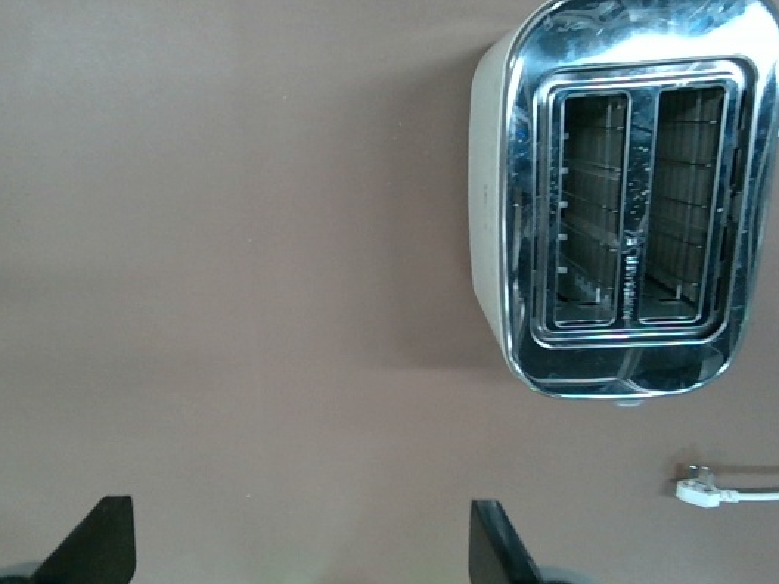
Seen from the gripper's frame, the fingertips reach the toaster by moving 0.181 metres right, 0.105 metres up and 0.183 metres forward.
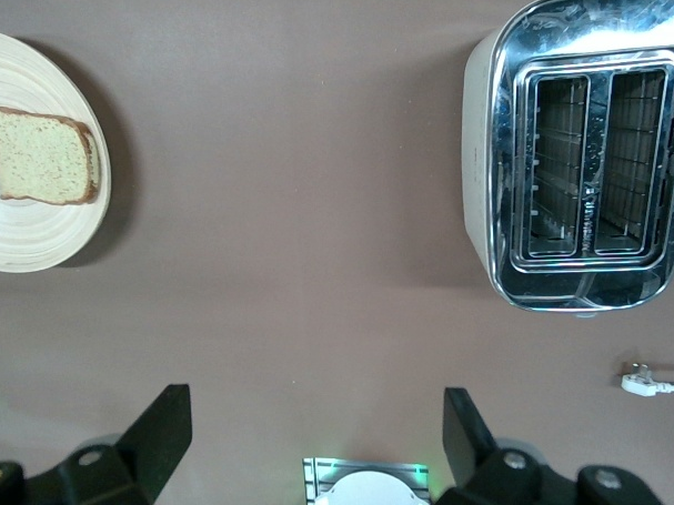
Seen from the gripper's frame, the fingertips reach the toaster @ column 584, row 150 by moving 0.193 metres right, 0.109 metres up and 0.175 metres forward.
